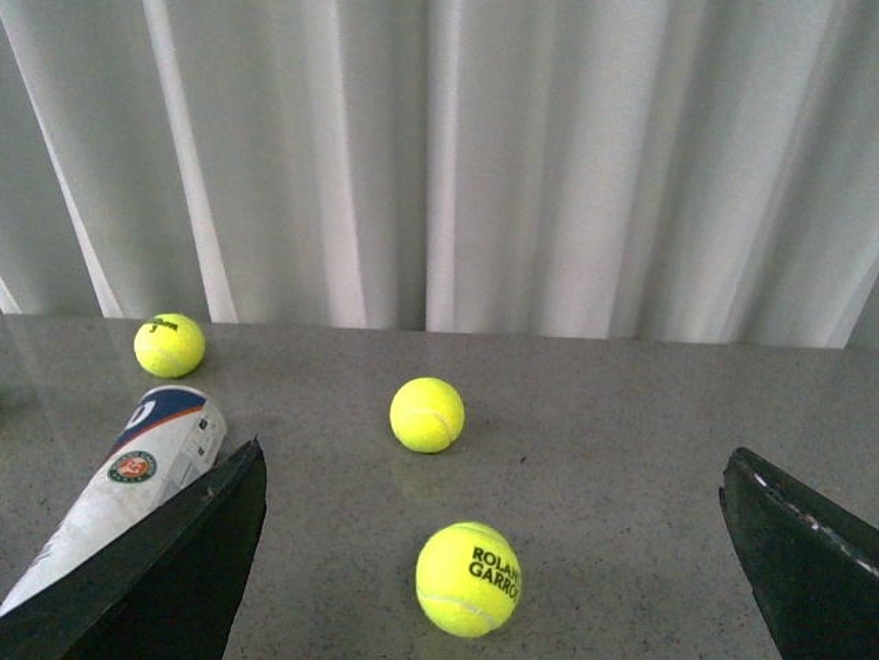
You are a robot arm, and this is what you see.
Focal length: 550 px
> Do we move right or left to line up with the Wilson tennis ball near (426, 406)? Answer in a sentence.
To grasp the Wilson tennis ball near (426, 406), the jaws have to slide left.
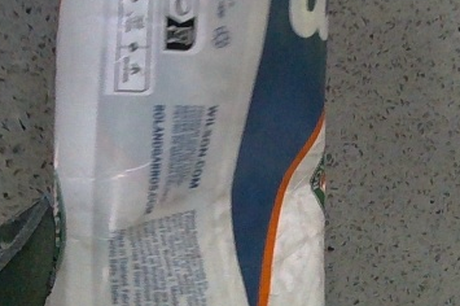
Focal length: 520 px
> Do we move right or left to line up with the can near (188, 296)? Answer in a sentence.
To grasp the can near (188, 296), the jaws have to slide left.
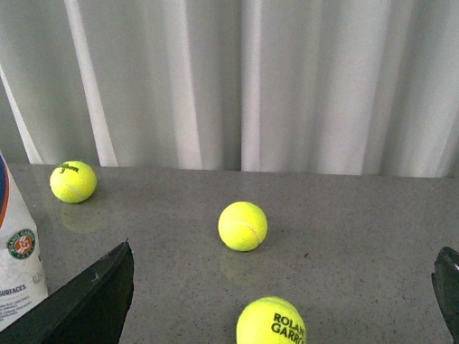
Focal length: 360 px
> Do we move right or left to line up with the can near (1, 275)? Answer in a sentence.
To grasp the can near (1, 275), the jaws have to slide left.
